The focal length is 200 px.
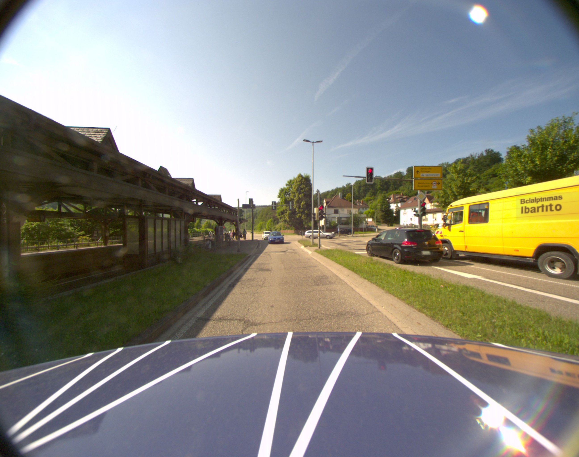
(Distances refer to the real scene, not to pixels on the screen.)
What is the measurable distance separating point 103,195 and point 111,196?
0.25 metres

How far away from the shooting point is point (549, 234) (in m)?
5.65

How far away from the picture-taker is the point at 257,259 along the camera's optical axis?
1172 centimetres

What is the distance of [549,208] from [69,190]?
12.5 metres

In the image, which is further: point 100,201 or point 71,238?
point 71,238

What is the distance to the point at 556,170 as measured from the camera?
12801 mm

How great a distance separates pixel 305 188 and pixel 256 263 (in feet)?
160

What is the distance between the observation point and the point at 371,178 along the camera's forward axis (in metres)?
16.3

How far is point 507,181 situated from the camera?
14629 millimetres

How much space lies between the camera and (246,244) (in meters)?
23.2

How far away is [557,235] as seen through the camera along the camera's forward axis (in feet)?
18.0

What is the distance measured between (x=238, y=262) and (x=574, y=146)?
21212mm

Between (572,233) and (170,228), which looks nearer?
(572,233)

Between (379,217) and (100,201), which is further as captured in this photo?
(379,217)

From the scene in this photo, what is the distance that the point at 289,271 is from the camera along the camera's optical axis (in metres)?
8.09

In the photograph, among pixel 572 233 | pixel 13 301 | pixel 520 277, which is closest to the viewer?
pixel 13 301

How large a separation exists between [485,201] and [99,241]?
36504 mm

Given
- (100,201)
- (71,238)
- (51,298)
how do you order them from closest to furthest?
(51,298) → (100,201) → (71,238)

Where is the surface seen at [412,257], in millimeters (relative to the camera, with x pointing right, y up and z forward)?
(4610, -1010, 7706)

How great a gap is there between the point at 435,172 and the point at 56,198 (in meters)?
21.5

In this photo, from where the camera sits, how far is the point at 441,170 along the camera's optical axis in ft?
58.9

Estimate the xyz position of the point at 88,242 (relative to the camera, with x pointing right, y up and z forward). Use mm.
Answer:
(-23983, -1397, 24147)

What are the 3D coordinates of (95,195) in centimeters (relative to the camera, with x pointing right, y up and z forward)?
(-531, 95, 552)
